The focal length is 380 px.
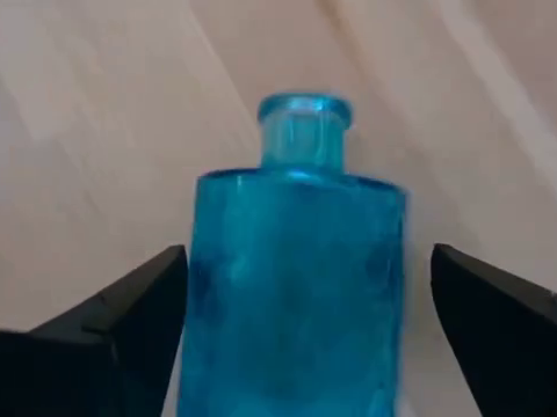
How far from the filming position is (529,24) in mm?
148

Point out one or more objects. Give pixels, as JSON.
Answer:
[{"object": "small teal-blue vase", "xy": [302, 266]}]

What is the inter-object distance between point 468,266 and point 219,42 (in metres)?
0.136

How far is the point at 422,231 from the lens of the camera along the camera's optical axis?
146 mm

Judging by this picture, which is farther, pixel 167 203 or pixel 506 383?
pixel 167 203

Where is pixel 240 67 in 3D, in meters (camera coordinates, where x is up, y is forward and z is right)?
(0.061, 0.164, -0.017)

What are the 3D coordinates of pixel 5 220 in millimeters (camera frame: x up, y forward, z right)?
(-6, 173, -128)

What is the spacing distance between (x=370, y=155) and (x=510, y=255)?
63 mm

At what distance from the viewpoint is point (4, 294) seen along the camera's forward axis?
0.169 m

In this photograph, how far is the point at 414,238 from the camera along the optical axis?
0.146 m

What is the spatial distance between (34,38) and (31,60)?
0.011 meters

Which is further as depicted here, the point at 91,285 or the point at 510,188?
the point at 91,285

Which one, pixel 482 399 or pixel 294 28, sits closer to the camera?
pixel 482 399

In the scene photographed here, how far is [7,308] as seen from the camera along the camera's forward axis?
0.552ft

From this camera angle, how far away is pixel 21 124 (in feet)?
0.581

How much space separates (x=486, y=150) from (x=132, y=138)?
147 mm

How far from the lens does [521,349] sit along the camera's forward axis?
74 millimetres

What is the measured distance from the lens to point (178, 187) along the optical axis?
0.162 metres
